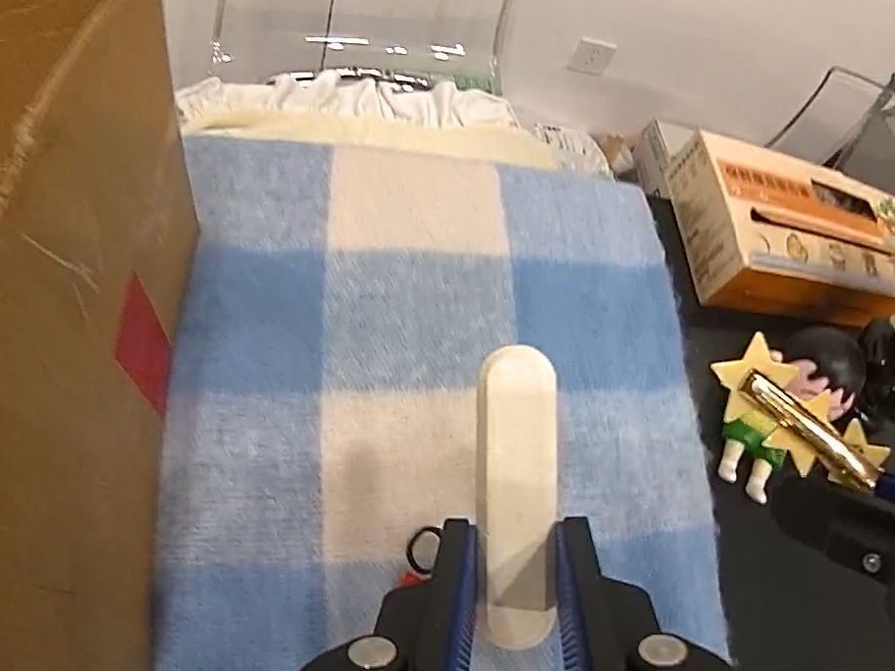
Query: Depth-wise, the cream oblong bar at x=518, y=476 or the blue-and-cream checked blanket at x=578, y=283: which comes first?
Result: the cream oblong bar
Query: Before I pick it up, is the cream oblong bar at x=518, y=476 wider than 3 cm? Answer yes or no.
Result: No
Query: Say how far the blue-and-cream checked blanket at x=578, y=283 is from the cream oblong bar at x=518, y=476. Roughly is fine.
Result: Estimated: 13 in.
